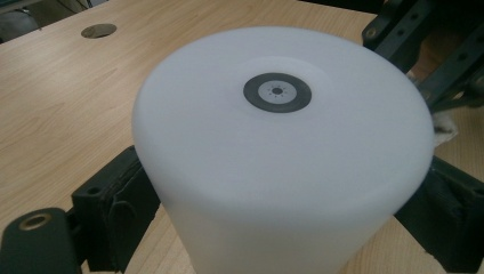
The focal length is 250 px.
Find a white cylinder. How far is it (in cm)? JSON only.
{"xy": [280, 171], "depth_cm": 4.7}
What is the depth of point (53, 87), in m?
0.27
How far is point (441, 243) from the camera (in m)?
0.06
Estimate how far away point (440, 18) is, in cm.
13.0
